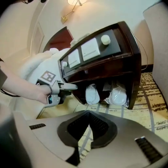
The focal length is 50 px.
Operator: Say whether pixel (x=111, y=113) is located less than 60 centimeters from the camera that shot this. Yes or no?
Robot: Yes
Operator: What's the camera depth reading for pixel (x=105, y=57) (cm)?
Robot: Close to 17.9 centimeters.
Operator: Which would the camera see as farther away: pixel (x=53, y=111) or pixel (x=83, y=49)?
Robot: Pixel (x=53, y=111) is further.
Operator: Please determine whether pixel (x=93, y=48) is closer to the camera than pixel (x=122, y=58). Yes or no?
Robot: No
Operator: Depth of pixel (x=124, y=72) from the viewer (cm)?
Robot: 16.3 centimeters, roughly.
Operator: What is the Euclidean distance between pixel (x=105, y=57) and pixel (x=53, y=111) (cm)?
Robot: I get 50.3 centimeters.
